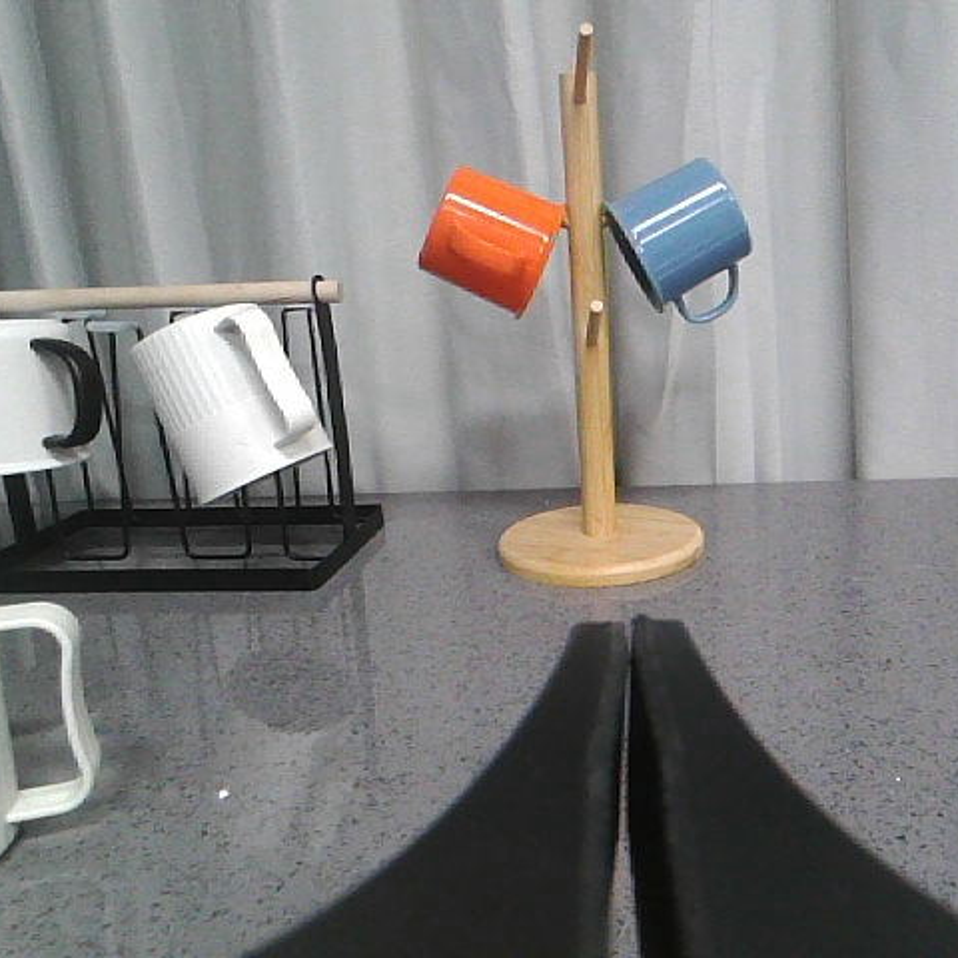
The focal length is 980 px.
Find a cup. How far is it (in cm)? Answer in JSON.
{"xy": [228, 398], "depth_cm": 56.3}
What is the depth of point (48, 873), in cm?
33.5
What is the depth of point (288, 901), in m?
0.318
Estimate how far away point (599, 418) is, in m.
0.623
